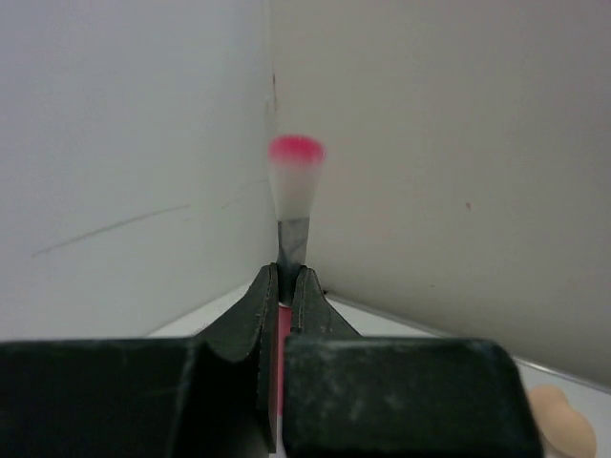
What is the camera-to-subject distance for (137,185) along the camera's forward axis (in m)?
0.410

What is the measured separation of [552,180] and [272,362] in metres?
0.401

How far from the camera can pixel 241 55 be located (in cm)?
49.4

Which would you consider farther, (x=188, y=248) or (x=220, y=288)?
(x=220, y=288)

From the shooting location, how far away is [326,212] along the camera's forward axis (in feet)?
1.836

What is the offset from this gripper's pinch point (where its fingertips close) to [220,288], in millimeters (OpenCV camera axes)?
(-120, 66, 386)

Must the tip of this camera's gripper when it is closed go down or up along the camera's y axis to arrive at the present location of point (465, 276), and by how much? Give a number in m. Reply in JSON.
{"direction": "down", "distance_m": 0.040}

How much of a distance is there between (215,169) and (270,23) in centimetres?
22.3

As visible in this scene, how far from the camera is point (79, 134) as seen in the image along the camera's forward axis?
35.5 centimetres

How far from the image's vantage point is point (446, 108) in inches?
16.70

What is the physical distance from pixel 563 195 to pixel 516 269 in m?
0.097

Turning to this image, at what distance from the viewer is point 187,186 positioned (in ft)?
1.517

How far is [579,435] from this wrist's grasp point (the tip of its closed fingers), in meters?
0.287

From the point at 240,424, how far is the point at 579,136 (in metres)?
0.427

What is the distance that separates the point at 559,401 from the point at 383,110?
0.351m

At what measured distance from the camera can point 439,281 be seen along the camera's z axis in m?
0.485

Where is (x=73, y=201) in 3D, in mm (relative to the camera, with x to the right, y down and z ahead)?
(-229, -27, 360)

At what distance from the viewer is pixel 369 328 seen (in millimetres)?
458

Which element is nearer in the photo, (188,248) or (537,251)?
(537,251)

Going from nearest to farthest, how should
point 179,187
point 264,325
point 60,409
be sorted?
point 60,409, point 264,325, point 179,187

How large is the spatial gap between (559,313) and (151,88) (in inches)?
20.28

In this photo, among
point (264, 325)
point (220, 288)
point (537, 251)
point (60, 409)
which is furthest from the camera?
point (220, 288)

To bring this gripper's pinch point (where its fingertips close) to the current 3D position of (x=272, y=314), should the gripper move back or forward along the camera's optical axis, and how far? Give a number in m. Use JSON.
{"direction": "back", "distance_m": 0.051}

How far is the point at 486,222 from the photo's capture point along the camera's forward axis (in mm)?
433

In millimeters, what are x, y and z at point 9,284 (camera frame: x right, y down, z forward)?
(-265, 49, 328)

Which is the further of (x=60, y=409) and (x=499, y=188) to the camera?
(x=499, y=188)

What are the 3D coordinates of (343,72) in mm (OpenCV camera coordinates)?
(44, -202, 482)
